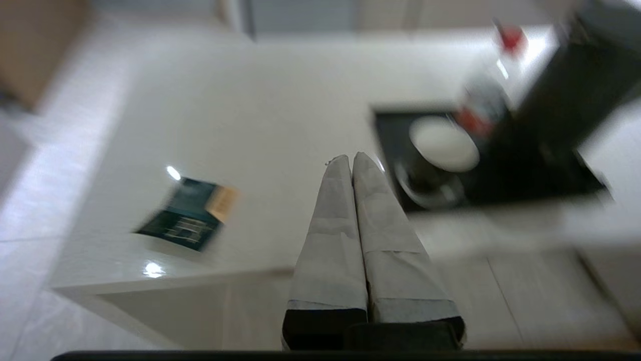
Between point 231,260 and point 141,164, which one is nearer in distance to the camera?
point 231,260

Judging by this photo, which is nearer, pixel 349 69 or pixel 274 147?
pixel 274 147

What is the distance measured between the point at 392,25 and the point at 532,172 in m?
1.751

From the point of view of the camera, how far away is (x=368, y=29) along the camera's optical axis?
6.608ft

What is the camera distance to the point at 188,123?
62.5cm

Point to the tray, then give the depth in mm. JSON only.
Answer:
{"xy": [390, 130], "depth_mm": 637}

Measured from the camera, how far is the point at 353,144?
612 mm

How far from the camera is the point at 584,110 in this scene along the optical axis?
1.473 feet

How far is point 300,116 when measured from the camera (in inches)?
25.89

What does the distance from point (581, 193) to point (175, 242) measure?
65.6 cm

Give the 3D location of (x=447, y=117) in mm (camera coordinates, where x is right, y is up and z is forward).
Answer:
(256, 139, 665)

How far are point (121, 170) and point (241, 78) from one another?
1.057 ft

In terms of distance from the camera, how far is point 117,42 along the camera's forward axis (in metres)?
2.181

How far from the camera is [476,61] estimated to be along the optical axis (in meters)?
0.814

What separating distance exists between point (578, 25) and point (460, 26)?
1920 millimetres

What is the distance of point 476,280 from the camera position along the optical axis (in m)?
1.213

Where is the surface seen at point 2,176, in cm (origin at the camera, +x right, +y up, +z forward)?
(-144.8, 3.8, 145.6)

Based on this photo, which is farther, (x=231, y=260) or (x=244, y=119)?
(x=244, y=119)
